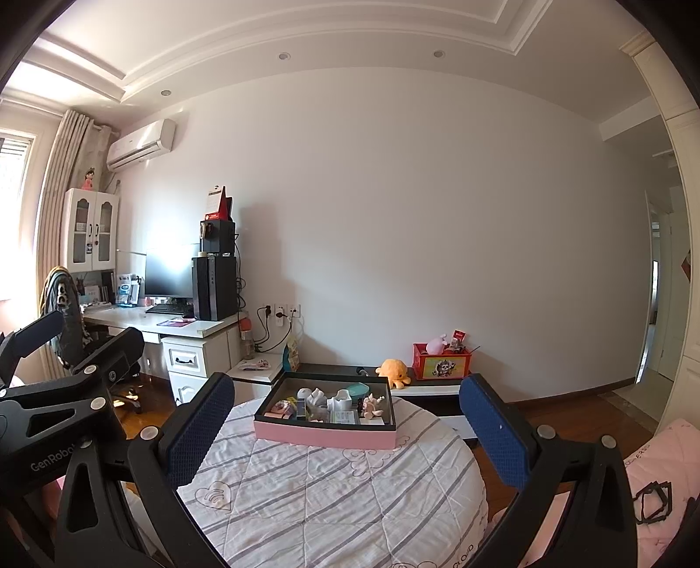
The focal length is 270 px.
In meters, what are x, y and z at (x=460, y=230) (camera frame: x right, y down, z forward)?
(0.750, -0.449, 1.601)

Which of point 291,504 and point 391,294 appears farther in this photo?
point 391,294

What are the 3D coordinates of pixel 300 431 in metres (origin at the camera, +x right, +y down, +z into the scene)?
(-0.086, 0.258, 0.475)

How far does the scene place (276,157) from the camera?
5.360 ft

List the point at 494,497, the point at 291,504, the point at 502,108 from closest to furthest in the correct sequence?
the point at 291,504
the point at 494,497
the point at 502,108

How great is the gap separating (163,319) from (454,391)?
5.780ft

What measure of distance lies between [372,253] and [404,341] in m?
0.59

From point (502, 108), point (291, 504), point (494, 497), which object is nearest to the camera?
point (291, 504)

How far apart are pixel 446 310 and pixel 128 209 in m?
2.77

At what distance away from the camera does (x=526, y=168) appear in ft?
4.93

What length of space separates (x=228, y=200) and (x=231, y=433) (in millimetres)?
1458

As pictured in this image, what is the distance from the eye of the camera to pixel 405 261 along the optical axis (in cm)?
164.5

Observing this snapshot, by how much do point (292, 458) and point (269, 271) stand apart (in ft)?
4.64

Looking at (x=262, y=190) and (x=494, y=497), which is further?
(x=262, y=190)

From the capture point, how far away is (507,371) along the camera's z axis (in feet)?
5.46

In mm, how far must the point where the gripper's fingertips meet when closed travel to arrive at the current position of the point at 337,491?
352

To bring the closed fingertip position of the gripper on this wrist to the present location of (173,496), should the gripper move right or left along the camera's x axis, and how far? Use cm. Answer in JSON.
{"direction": "left", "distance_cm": 4.5}

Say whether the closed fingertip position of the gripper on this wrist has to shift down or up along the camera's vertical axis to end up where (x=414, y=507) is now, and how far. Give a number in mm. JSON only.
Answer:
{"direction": "down", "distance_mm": 277}

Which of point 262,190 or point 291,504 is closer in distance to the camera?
point 291,504

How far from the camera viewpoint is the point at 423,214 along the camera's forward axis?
63.36 inches

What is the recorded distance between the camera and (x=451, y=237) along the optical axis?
161.0cm

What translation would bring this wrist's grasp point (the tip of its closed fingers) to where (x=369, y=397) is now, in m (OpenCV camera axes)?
(0.054, 0.186, 0.452)

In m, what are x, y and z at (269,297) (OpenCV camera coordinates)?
(-0.496, -0.014, 1.722)

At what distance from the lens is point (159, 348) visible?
190.5cm

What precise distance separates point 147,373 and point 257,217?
1797 millimetres

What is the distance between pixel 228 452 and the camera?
42.0cm

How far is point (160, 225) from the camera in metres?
1.74
